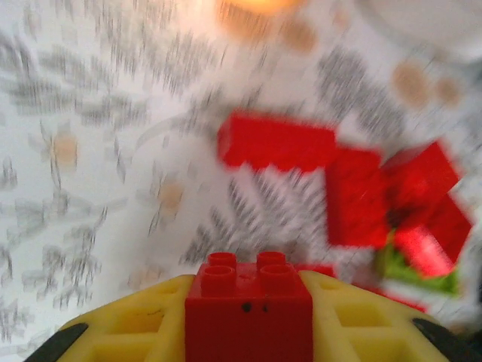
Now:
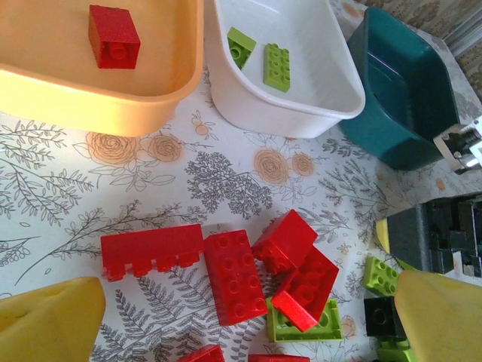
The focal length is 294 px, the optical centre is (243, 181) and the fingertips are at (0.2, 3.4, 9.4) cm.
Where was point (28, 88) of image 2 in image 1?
out of view
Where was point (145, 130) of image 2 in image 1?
[281, 7]
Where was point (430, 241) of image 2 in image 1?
out of view
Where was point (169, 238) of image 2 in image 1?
[299, 137]
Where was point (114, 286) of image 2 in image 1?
[230, 172]
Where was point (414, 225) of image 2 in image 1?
out of view
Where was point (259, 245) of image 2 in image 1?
[386, 172]
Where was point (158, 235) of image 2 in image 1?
[288, 131]
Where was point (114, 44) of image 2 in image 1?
out of view
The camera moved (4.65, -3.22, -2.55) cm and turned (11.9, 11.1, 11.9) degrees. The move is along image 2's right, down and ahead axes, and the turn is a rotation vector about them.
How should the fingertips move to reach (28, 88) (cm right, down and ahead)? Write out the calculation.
Same point in image 1: out of view, so can't triangulate
Depth ≈ 17.1 cm
Right of the camera ≈ -12.7 cm
Down from the camera ≈ -5.5 cm
Offset = (right, down, depth) − fingertips = (-12.7, -5.5, 17.1) − (0.2, 3.4, 9.4) = (-12.9, -8.9, 7.7) cm
Between the fingers? no
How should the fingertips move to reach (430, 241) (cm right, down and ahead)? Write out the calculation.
Same point in image 1: out of view, so can't triangulate
Depth ≈ 25.0 cm
Right of the camera ≈ 16.1 cm
Down from the camera ≈ 5.2 cm
Offset = (right, down, depth) − fingertips = (16.1, 5.2, 25.0) − (0.2, 3.4, 9.4) = (15.9, 1.8, 15.6) cm
Between the fingers? no
